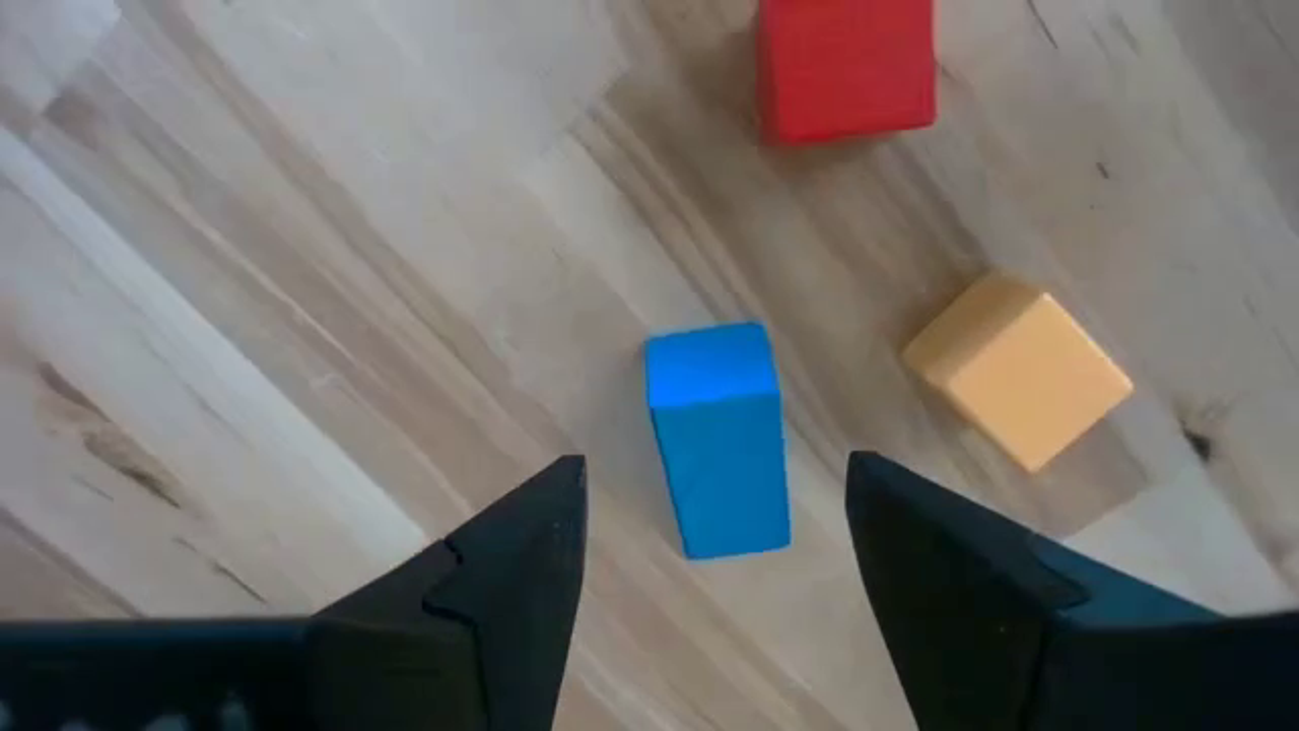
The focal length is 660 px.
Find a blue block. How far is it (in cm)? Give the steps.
Pixel: (721, 435)
Edges: (658, 450), (785, 432)
Span in pixels = √((785 − 658)² + (450 − 432)²) = 128 px
Real span ≈ 3.0 cm
Distance = focal length × real span ÷ span in pixels = 660 × 3.0 ÷ 128 = 15.5 cm
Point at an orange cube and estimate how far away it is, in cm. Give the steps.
Pixel: (1015, 370)
Edges: (952, 300), (1078, 436)
Span in pixels = √((1078 − 952)² + (436 − 300)²) = 185 px
Real span ≈ 4.2 cm
Distance = focal length × real span ÷ span in pixels = 660 × 4.2 ÷ 185 = 15.0 cm
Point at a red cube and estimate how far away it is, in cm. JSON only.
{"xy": [847, 68], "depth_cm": 12.6}
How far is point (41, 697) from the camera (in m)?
0.037
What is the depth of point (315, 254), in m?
0.172
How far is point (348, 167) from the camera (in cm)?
16.5
